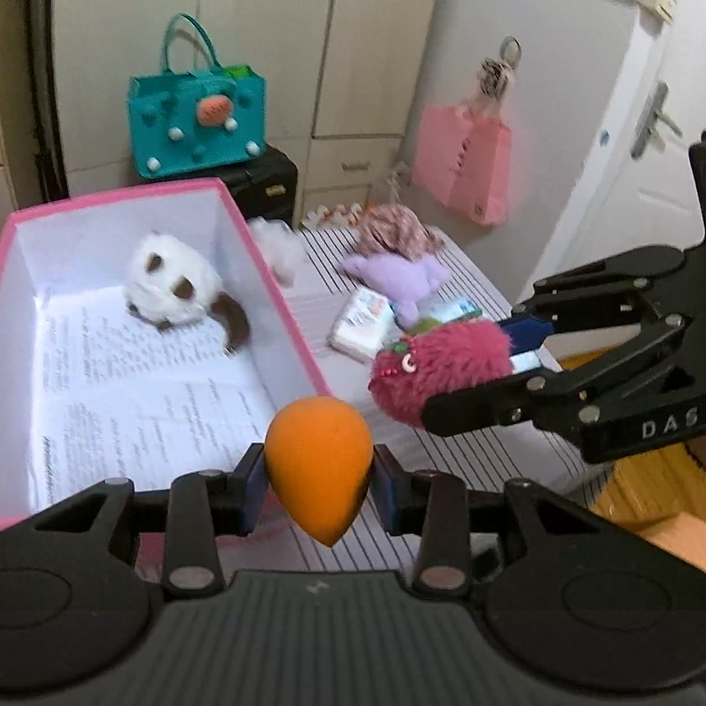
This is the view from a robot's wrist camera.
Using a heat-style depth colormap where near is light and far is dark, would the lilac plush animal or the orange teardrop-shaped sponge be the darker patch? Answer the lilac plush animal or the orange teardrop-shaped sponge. the lilac plush animal
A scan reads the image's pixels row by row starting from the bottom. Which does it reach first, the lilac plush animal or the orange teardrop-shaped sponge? the orange teardrop-shaped sponge
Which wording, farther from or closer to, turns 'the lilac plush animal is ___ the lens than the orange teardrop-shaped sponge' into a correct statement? farther from
